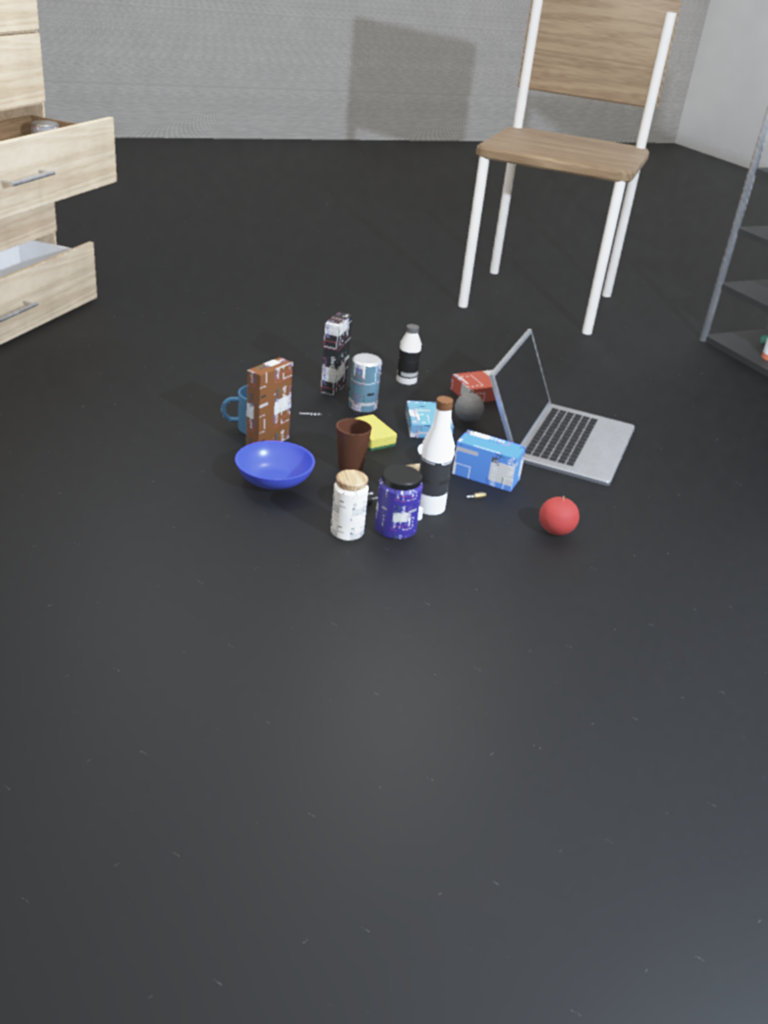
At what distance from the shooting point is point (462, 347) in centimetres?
256.1

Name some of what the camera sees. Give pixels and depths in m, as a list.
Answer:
- bowl (274, 464): 1.907 m
- cup (352, 443): 1.877 m

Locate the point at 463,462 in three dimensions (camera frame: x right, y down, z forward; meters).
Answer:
(0.164, -0.102, 1.939)

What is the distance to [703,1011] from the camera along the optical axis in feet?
3.33

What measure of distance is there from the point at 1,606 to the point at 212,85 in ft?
11.86

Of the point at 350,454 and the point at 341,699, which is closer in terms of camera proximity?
the point at 341,699

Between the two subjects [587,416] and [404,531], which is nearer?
[404,531]

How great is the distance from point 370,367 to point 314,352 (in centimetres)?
37.6

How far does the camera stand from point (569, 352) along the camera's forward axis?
8.549 feet

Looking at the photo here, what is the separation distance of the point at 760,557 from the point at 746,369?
99.9 centimetres

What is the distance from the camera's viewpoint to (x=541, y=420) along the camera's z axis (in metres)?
2.19

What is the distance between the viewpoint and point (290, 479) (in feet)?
5.88

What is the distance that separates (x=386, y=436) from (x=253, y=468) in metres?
0.31

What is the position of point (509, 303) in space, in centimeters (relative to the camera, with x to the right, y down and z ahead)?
(38.7, -64.4, 290.3)

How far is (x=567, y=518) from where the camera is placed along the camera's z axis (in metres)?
1.76

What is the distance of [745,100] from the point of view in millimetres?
5130

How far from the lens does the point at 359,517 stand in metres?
1.69

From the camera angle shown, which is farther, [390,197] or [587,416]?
[390,197]
